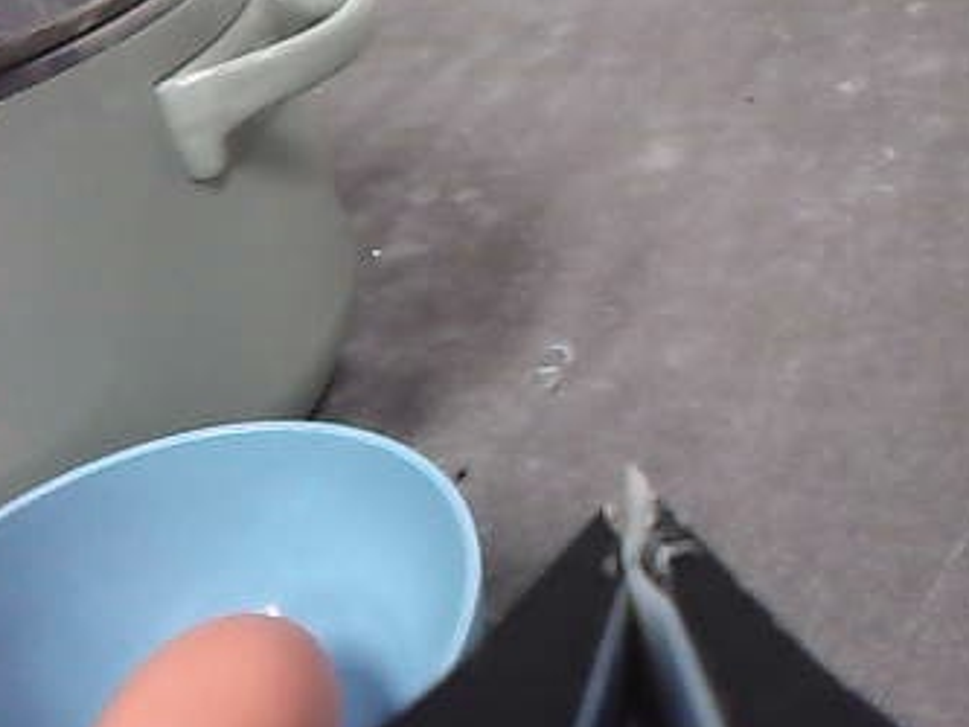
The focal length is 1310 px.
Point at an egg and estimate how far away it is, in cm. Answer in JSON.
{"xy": [237, 705], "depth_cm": 24.6}
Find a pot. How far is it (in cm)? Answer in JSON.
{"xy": [16, 216], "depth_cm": 26.7}
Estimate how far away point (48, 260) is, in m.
0.274
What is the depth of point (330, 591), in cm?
28.8
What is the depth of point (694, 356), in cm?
38.1
